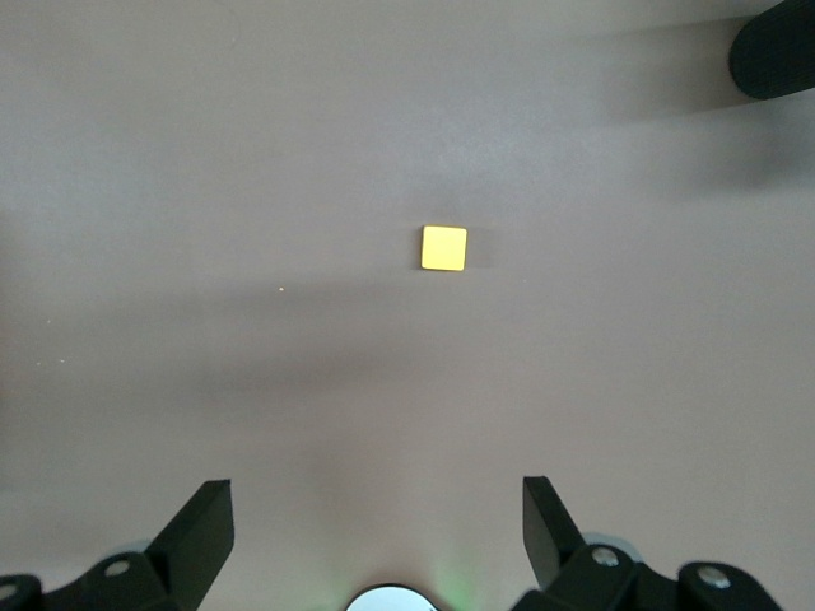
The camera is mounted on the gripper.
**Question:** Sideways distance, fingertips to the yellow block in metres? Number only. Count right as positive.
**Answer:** 0.052

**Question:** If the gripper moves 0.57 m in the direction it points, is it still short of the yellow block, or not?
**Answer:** no

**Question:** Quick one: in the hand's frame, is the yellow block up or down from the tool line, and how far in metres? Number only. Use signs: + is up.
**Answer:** 0.087

